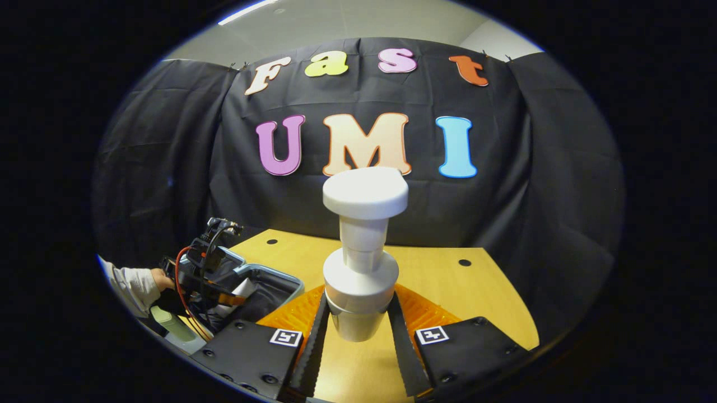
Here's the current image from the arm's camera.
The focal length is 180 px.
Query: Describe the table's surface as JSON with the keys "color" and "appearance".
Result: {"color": "light yellow-brown", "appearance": "wood-like"}
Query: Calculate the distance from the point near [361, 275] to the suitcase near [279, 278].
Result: 0.462 m
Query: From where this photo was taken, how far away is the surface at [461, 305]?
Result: 0.381 m
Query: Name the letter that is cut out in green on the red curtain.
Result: The curtain is black; the letter is "a".
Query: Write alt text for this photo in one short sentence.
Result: Fisheye view of a gripper holding a white object in front of a dark curtain with colorful letters spelling "Fast UMI".
